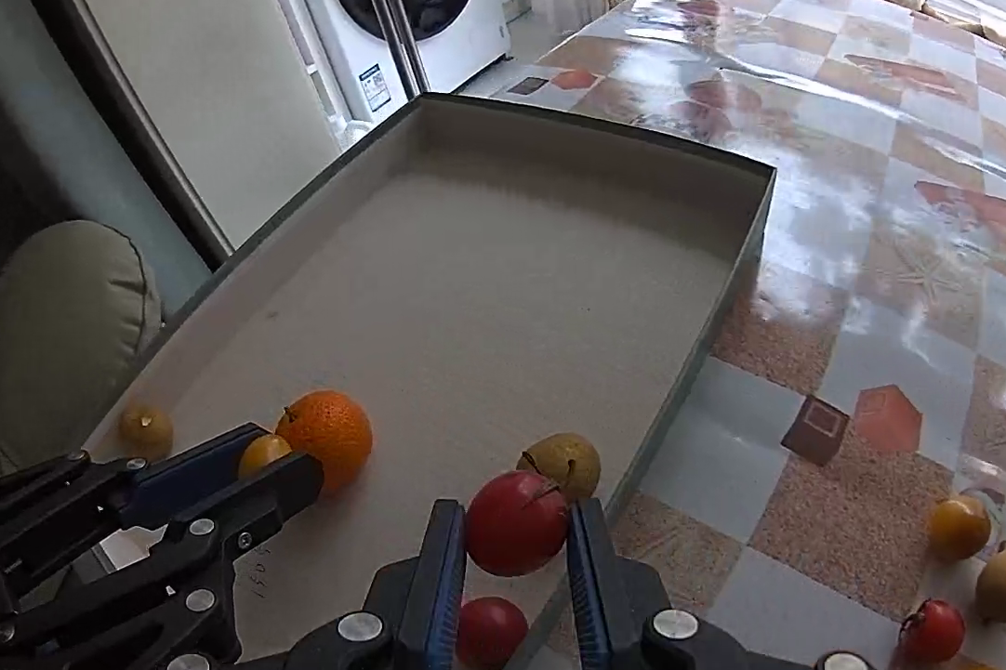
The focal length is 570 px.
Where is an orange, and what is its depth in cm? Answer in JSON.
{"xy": [323, 426], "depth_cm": 18.3}
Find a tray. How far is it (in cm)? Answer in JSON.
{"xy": [493, 274], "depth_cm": 25.6}
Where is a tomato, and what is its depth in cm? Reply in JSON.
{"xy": [933, 631], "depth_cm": 12.6}
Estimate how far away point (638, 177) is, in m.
0.26
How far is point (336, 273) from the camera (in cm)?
27.4
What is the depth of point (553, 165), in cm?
28.8
